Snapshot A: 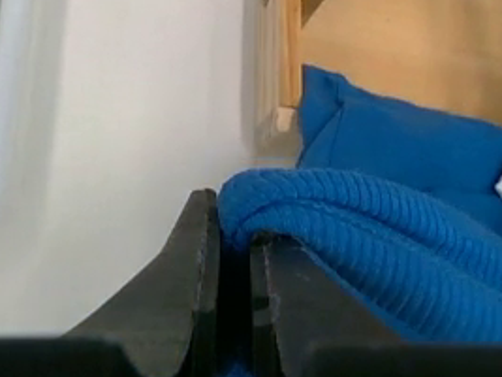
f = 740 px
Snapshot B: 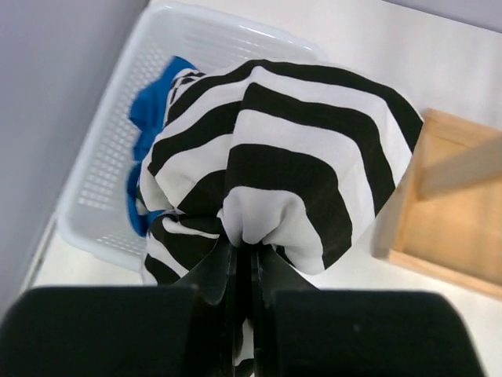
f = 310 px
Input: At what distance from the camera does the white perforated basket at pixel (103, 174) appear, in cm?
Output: 40.2
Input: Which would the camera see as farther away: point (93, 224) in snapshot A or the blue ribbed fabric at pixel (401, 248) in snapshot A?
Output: point (93, 224) in snapshot A
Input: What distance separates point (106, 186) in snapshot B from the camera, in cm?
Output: 41.4
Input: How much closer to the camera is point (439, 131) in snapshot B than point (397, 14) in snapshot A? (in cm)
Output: 11.0
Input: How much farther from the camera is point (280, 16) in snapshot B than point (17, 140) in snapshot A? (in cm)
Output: 8.1
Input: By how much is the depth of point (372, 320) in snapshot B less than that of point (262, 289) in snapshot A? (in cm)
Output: 6.3
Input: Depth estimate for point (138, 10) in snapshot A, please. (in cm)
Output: 50.3
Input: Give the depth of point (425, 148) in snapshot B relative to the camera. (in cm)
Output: 44.6
